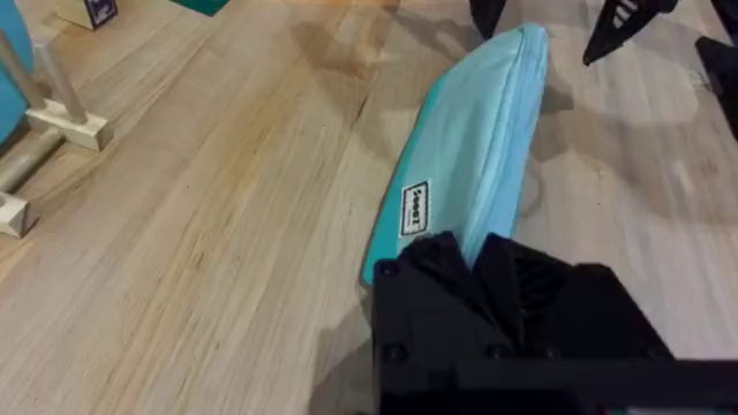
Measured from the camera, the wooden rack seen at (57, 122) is 25.0 centimeters away.
